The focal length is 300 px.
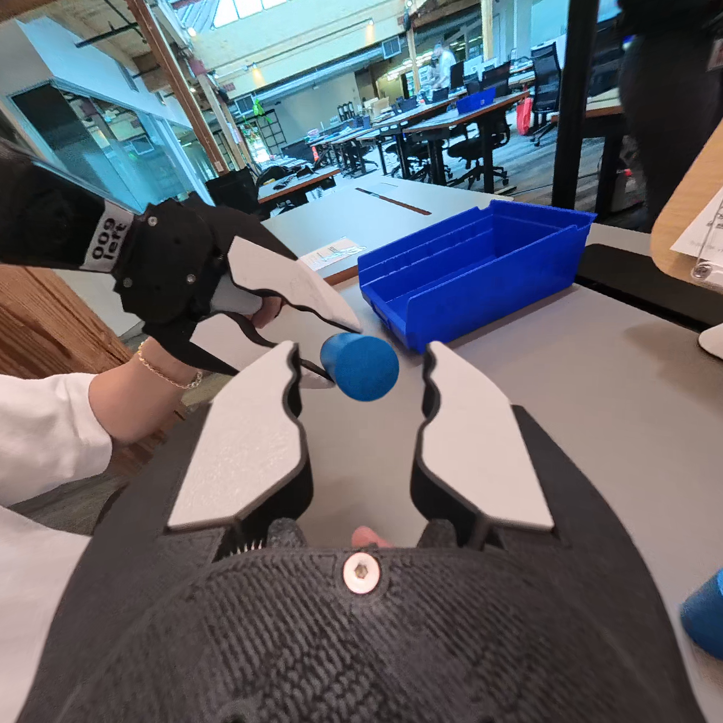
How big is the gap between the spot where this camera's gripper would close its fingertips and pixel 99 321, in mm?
890

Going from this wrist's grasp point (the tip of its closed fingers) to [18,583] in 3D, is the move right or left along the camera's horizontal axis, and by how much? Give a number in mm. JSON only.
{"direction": "left", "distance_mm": 277}

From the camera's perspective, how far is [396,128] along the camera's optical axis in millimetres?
3813

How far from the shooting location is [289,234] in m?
1.227

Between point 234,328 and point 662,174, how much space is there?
5.009 feet

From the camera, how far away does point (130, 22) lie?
13.820 ft

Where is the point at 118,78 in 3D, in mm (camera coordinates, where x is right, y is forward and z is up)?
(-3675, 4586, 4284)

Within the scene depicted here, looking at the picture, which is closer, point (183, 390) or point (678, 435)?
point (678, 435)

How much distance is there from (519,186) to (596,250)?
3332 mm

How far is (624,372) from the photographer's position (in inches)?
12.89

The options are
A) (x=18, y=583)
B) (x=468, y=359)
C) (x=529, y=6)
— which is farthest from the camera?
(x=529, y=6)

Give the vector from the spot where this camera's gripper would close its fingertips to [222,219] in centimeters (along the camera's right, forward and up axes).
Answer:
(-8.4, 3.7, 7.8)

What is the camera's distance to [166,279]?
0.600 feet

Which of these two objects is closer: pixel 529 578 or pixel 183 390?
pixel 529 578

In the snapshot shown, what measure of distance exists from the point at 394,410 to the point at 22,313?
28.70 inches

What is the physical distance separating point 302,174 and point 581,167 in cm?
279.2

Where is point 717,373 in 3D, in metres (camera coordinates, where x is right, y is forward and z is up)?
(0.348, 0.296, -0.012)

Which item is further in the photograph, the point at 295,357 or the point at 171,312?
the point at 171,312

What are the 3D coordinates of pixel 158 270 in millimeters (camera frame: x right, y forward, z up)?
(-123, 183, 55)

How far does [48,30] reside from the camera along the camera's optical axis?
139.37 inches

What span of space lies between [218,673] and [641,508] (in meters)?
0.312

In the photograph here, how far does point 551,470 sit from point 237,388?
90 millimetres

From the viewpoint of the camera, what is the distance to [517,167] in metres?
3.709

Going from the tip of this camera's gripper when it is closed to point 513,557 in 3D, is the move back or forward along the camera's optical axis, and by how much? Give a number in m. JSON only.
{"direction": "back", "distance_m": 0.089}

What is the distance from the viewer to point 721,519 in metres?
0.215

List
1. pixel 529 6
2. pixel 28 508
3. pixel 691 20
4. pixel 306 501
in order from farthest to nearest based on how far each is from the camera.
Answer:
pixel 529 6 → pixel 28 508 → pixel 691 20 → pixel 306 501

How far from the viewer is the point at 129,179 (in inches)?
177.23
